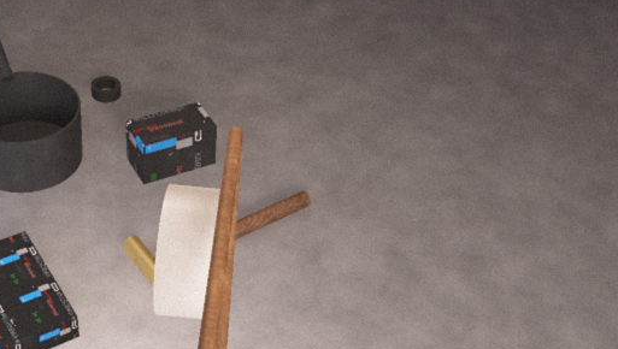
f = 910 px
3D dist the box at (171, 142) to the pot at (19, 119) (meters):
0.3
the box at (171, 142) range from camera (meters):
1.3
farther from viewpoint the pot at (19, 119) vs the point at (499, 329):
pot at (19, 119)
